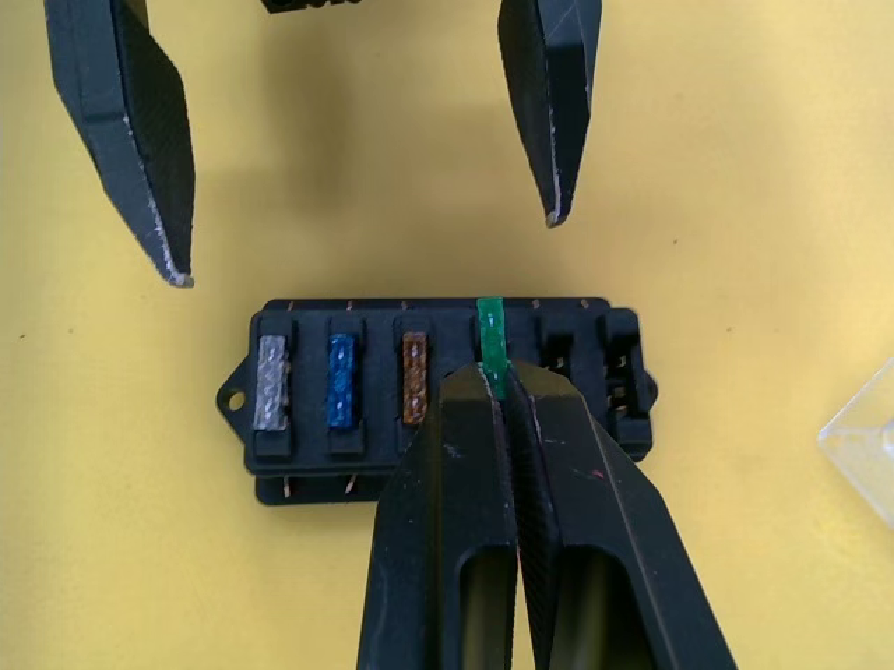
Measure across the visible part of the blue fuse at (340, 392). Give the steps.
True size ≈ 2.0 cm
Opposite edges: (339, 427), (342, 334)
Apparent size = √((342 − 339)² + (427 − 334)²) = 93 px
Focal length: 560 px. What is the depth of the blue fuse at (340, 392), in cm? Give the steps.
Depth = focal length × true size ÷ apparent size = 560 × 2.0 ÷ 93 = 12.0 cm
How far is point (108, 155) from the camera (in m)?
0.10
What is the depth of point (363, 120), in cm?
16.3
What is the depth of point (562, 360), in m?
0.13
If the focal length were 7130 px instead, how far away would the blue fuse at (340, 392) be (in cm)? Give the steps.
Depth = focal length × true size ÷ apparent size = 7130 × 2.0 ÷ 93 = 153.3 cm
